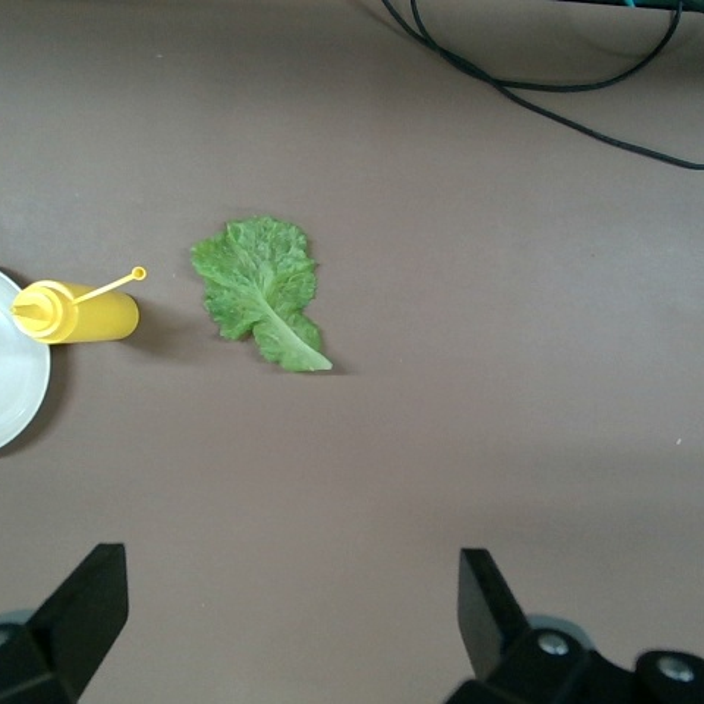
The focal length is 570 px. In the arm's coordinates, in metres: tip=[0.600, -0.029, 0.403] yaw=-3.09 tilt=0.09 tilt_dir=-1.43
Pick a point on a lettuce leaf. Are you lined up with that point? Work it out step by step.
Lettuce leaf: pixel (260, 291)
Going straight down, the gripper lands at: (324, 403)
Offset right in the image ≈ -0.058 m
Offset up in the image ≈ 0.111 m
Image right, in the arm's axes = (cos(yaw), sin(yaw)) = (cos(-3.09), sin(-3.09)) = (-0.999, -0.052)
Image up, in the arm's axes = (-sin(yaw), cos(yaw)) = (0.052, -0.999)
Move = offset right × image right + offset up × image up = -0.058 × (-0.999, -0.052) + 0.111 × (0.052, -0.999) = (0.064, -0.108) m
Target = tip + move = (0.600, -0.029) + (0.064, -0.108) = (0.664, -0.137) m
Distance to move = √(0.064² + (-0.108)²) = 0.126 m
Lined up (within 0.02 m)? 0.126 ≥ 0.02, so no
